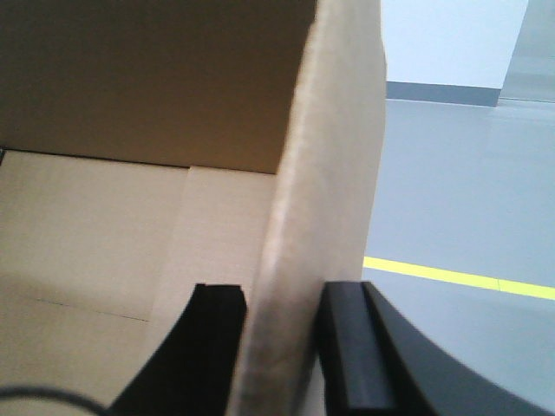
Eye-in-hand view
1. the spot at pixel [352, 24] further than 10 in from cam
no
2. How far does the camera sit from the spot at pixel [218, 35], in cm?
19.1 cm
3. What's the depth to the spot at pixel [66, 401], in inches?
12.6 in
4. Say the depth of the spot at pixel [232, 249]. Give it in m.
0.332 m
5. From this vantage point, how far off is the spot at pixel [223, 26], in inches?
7.4 in
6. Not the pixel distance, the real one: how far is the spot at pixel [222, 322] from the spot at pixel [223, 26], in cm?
13.6 cm
